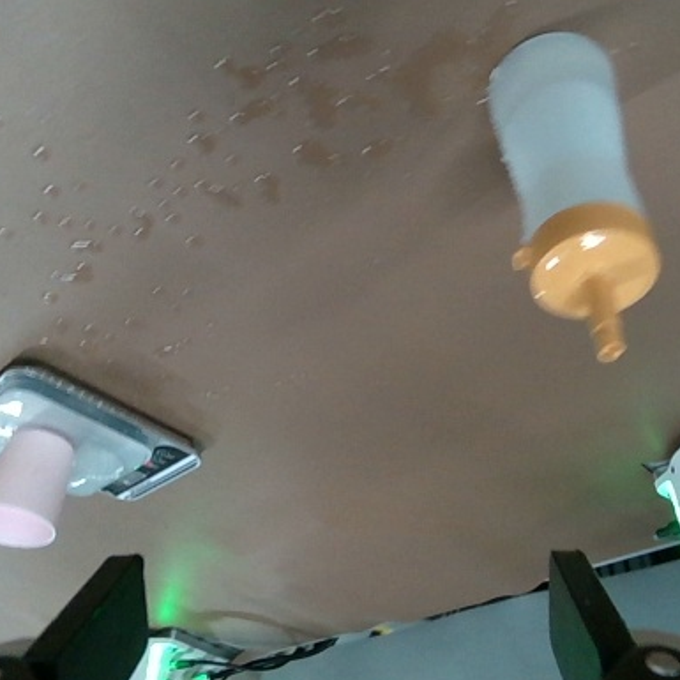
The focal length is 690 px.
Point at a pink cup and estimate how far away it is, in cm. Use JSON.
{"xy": [11, 511], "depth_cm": 55.6}
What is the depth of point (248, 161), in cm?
44.3
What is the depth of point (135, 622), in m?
0.144
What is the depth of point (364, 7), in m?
0.366
